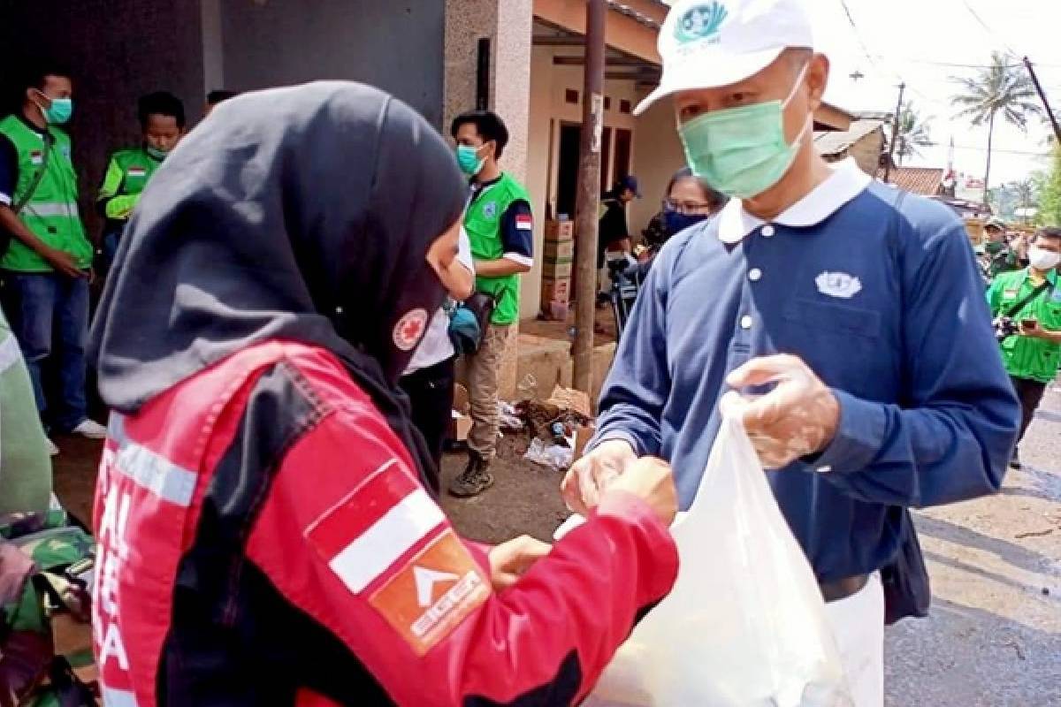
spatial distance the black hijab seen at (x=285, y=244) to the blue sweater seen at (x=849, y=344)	0.63 m
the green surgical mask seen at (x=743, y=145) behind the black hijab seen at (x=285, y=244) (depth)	0.32 m
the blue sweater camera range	1.49 m
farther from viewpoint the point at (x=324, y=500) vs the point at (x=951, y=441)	The point at (x=951, y=441)
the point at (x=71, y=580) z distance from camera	1.46 m
